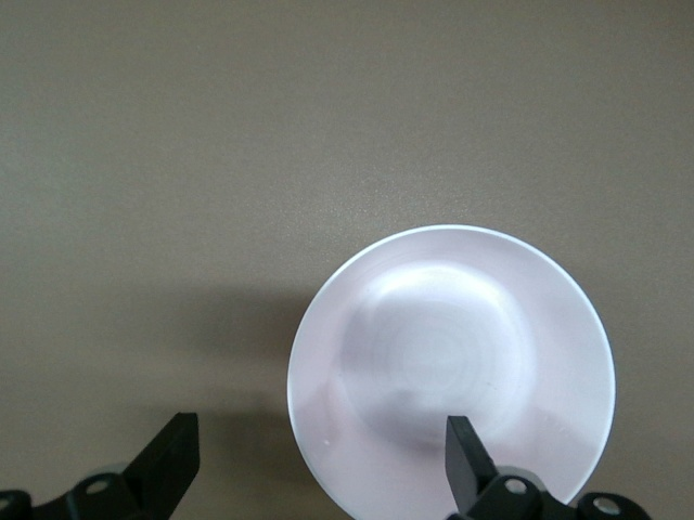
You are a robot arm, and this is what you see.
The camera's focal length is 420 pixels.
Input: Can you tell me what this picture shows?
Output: A shiny white bowl sits on a plain grayish-brown surface, with two black gripper fingers reaching in from the bottom edge.
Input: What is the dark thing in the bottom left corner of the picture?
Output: It is a black gripper finger with a metal screw in it.
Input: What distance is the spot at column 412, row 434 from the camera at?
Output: Approx. 19.3cm.
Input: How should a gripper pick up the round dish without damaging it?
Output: Grasp the rim gently
